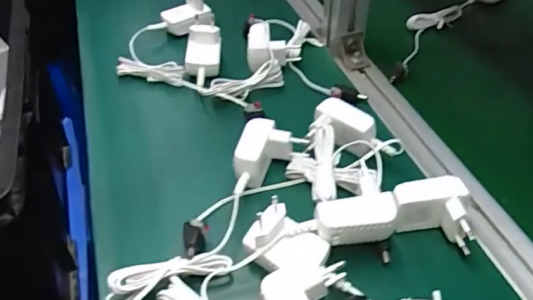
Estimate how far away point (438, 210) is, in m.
0.37
